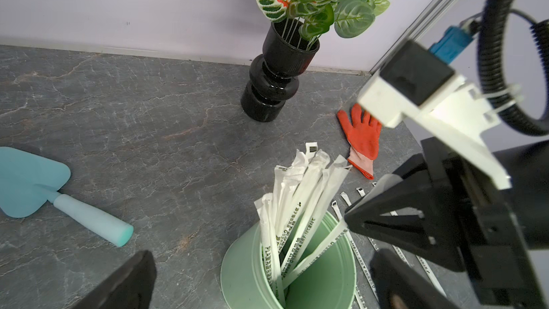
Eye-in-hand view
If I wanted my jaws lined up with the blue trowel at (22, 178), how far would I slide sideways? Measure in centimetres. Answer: 30.2 centimetres left, roughly.
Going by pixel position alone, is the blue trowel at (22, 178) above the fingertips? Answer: Yes.
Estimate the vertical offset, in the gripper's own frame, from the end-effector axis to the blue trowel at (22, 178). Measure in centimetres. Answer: Shift 8.9 centimetres down.
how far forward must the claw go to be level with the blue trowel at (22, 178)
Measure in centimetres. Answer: About 17.2 centimetres along the axis.
